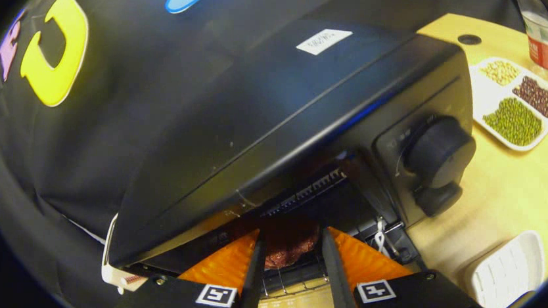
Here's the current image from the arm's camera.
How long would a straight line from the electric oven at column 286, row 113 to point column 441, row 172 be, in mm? About 76 mm.
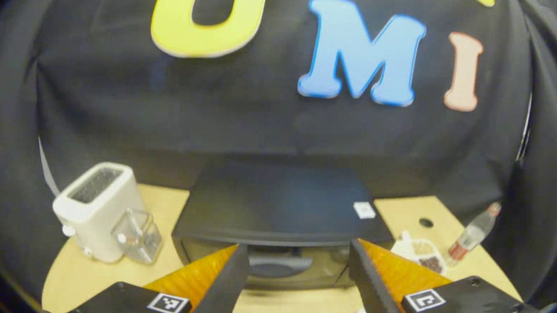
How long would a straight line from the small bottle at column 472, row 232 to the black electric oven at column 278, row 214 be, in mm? About 420 mm.
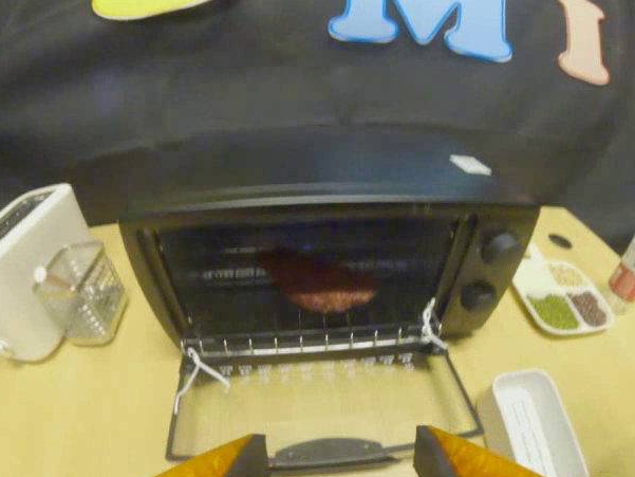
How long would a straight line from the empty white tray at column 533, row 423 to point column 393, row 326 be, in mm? About 179 mm.
